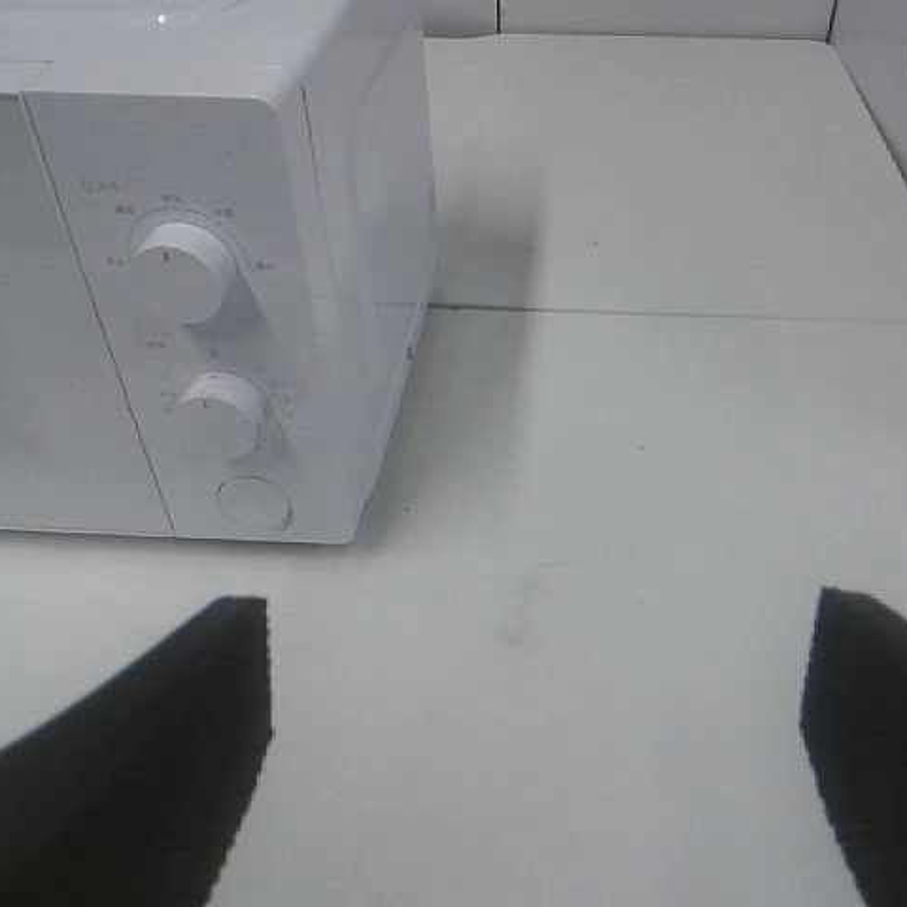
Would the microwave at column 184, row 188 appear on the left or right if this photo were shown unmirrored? Left.
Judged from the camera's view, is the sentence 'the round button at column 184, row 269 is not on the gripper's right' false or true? True.
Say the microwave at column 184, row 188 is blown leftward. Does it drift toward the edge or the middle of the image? The edge.
